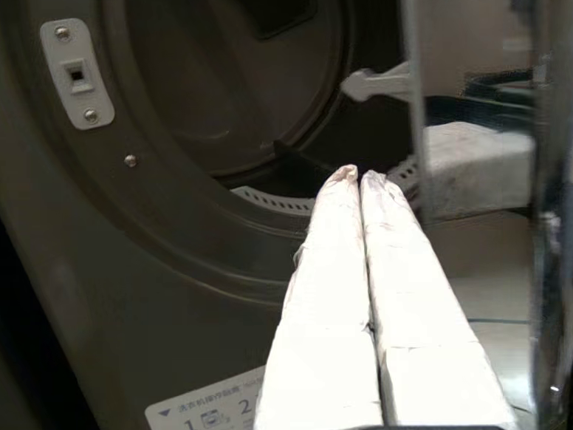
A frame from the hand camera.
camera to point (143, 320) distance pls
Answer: 44.6 centimeters
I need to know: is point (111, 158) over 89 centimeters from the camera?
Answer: no
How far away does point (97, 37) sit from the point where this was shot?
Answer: 38.2 centimeters
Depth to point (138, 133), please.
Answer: 41.5 centimeters
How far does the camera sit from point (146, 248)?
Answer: 43.5 centimeters
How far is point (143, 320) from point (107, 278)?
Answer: 5.2 centimeters
